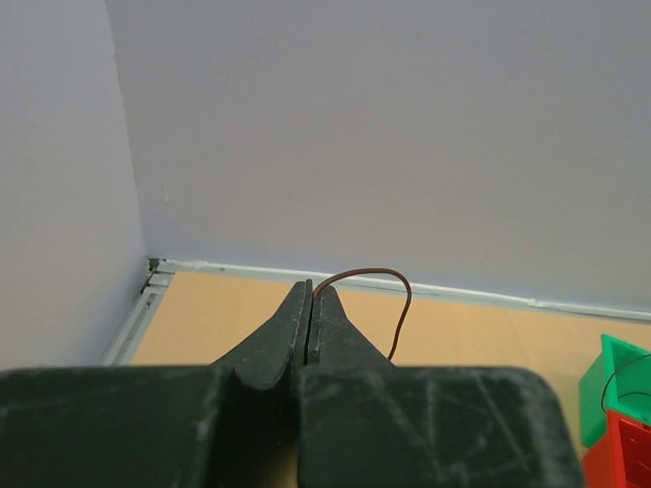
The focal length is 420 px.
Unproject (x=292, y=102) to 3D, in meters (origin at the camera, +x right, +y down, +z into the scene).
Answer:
(-0.040, -0.173, 0.506)

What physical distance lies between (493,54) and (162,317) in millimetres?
513

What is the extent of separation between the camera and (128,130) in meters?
0.53

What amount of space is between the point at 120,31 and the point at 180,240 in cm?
28.7

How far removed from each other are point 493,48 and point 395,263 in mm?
318

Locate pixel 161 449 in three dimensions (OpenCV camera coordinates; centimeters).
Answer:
(-1.2, 1.5, 3.1)

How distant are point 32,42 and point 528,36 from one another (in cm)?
48.3

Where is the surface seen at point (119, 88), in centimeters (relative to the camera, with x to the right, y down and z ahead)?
(-24.7, -18.6, 49.6)

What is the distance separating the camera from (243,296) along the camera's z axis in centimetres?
58.5

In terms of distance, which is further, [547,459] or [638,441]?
[638,441]

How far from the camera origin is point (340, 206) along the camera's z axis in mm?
588

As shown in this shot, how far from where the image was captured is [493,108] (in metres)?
0.50

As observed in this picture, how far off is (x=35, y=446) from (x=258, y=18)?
0.50 m

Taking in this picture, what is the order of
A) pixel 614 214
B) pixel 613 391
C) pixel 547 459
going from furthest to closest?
pixel 614 214, pixel 613 391, pixel 547 459

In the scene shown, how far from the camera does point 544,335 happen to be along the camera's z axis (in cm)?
59.9

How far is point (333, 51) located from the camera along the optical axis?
0.47m

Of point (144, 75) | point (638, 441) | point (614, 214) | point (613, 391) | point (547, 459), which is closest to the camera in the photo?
point (547, 459)

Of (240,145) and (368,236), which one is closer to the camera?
(240,145)

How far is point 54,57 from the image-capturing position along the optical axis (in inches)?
14.58

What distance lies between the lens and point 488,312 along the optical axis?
0.62m

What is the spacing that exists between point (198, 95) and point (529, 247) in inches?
20.05

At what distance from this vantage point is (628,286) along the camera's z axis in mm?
651

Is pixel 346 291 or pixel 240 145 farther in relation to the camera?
pixel 346 291
